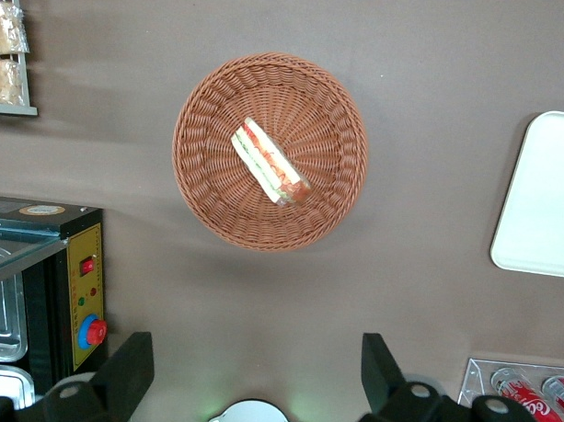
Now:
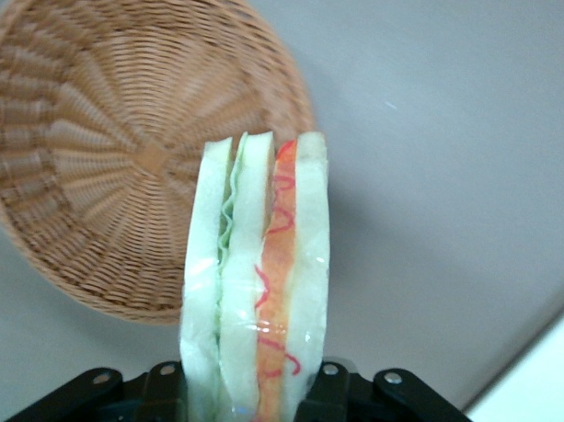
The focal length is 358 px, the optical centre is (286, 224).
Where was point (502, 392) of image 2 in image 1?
[512, 205]
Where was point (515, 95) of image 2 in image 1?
[444, 44]
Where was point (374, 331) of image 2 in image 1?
[426, 203]
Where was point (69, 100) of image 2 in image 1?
[213, 147]
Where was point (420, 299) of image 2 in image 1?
[443, 173]
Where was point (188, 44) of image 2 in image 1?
[268, 91]
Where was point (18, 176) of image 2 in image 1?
[203, 198]
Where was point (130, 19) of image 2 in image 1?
[235, 91]
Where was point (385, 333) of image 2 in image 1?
[433, 201]
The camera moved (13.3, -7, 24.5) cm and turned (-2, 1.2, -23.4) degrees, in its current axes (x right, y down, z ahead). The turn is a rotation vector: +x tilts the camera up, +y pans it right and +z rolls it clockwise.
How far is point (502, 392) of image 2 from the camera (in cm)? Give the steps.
In image 1: (512, 205)
Lens distortion: small
With the camera's turn undone = (512, 205) rotated by (2, -1.2, 23.4) degrees = (493, 282)
Parallax in y = 282 - 392 = -110 px
Pixels from centre = 282 - 224 = 58 px
Depth = (focal length * move down - pixels from centre * move ahead) / parallax = (358 * (-7) - 58 * 24.5) / (-110) = (-2506 - 1421) / (-110) = -3927 / (-110) = 35.7 cm
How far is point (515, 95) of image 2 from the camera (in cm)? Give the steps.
In image 1: (444, 44)
Lens distortion: small
With the camera's turn undone = (444, 44) rotated by (2, -1.2, 23.4) degrees = (499, 107)
Parallax in x = 499 - 515 = -16 px
Pixels from centre = 499 - 286 = 213 px
Depth = (focal length * move right - pixels from centre * move ahead) / parallax = (358 * 13.3 - 213 * 24.5) / (-16) = (4761.4 - 5218.5) / (-16) = -457.1 / (-16) = 28.6 cm
